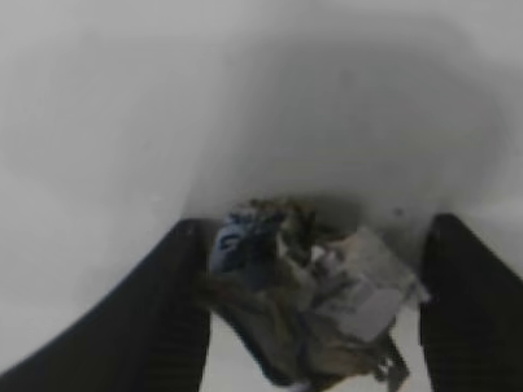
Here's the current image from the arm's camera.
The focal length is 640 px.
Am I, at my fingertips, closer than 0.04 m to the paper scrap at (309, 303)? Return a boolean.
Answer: true
